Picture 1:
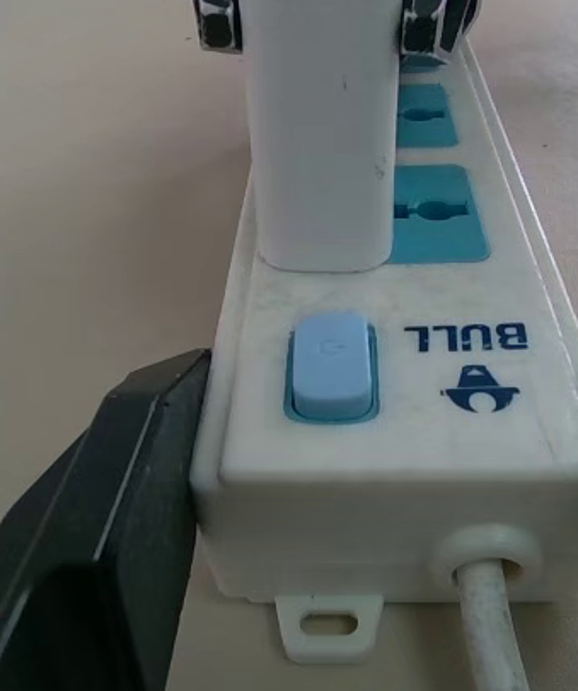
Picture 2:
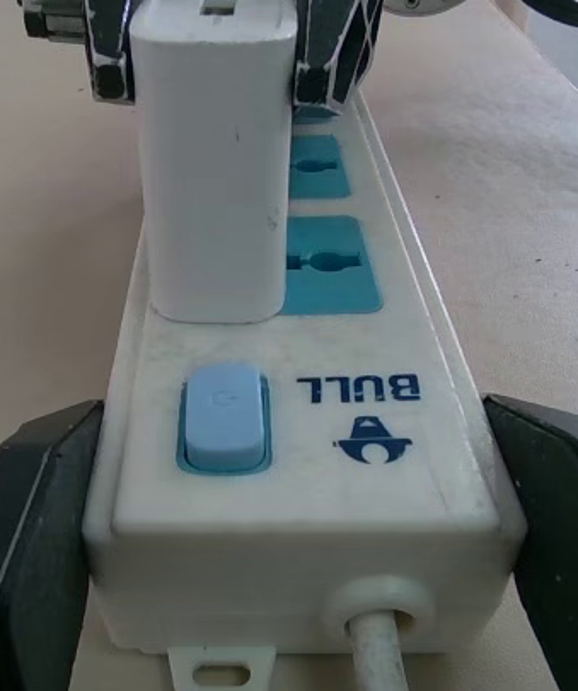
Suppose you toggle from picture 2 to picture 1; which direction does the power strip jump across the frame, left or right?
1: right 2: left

1

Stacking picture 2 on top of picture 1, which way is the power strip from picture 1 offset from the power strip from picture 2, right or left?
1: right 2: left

1

